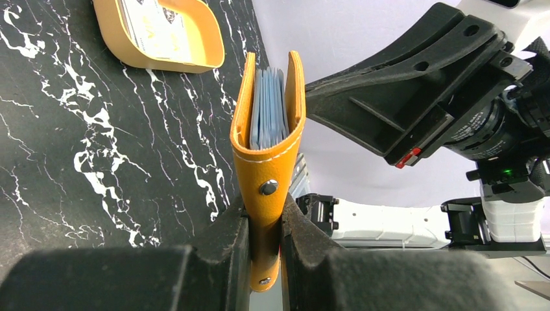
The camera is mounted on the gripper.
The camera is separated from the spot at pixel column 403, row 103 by 7.6 inches.
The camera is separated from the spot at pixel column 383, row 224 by 19.1 inches.
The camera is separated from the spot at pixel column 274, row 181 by 3.6 inches.
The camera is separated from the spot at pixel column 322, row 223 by 19.5 inches.
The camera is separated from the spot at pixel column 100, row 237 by 11.2 inches.
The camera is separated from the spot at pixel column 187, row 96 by 16.9 inches.
